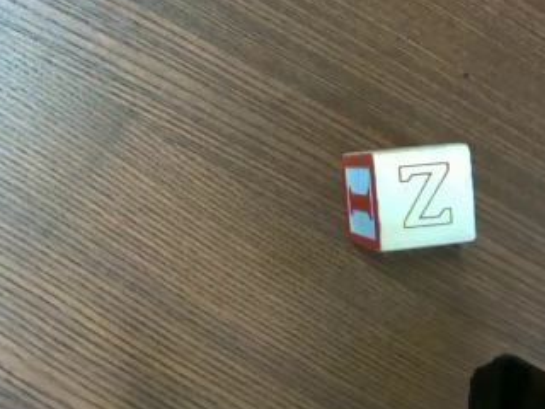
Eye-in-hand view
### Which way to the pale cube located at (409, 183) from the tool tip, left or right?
For the pale cube located at (409, 183), it's right.

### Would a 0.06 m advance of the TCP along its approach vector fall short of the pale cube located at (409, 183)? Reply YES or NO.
YES.

